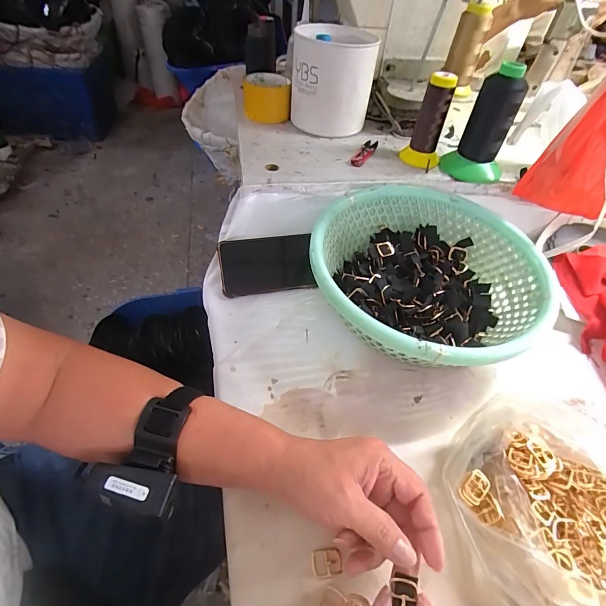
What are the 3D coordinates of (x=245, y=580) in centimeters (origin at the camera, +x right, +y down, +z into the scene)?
(-4.4, 21.2, 27.5)

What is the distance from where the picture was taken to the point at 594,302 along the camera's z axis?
472 millimetres

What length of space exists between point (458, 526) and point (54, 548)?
0.37 m

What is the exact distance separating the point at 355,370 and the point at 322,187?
243 mm

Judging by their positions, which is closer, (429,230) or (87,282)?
(429,230)

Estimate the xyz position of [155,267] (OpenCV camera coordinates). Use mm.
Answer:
(-630, -151, 1534)

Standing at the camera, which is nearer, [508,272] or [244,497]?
[244,497]

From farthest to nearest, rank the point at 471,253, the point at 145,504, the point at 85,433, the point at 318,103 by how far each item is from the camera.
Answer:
the point at 318,103 → the point at 471,253 → the point at 85,433 → the point at 145,504

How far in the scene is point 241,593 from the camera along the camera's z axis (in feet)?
0.88

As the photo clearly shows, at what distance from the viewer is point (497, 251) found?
458mm

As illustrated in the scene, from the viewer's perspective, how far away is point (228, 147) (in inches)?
37.11

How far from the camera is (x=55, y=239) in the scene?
1.59 metres

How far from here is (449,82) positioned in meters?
0.45

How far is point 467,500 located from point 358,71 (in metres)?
0.54

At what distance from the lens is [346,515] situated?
0.24 meters

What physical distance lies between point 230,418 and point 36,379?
15.3 cm

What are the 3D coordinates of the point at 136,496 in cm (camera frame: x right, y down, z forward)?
(-12.1, 14.0, 26.0)

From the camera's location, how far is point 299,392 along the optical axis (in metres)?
0.38

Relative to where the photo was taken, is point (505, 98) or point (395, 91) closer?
point (505, 98)

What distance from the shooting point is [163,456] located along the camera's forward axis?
0.28 m

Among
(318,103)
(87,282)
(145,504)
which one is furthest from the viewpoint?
(87,282)

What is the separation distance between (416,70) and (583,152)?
1.027ft

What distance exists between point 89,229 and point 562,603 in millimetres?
2007
